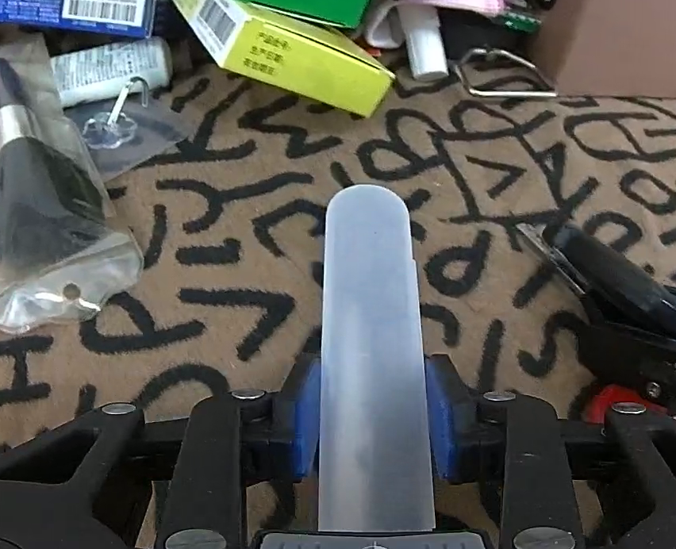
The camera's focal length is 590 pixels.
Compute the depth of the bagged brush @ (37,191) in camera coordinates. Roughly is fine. About 19 cm
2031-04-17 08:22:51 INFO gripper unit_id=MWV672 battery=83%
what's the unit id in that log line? it's MWV672
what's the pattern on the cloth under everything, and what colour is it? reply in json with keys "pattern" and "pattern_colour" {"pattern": "letters", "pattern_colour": "black"}
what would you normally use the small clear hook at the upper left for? it's for hanging light things up on a wall or other smooth surface.
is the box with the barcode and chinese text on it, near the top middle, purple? no, it's yellow
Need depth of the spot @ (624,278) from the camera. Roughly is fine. About 16 cm
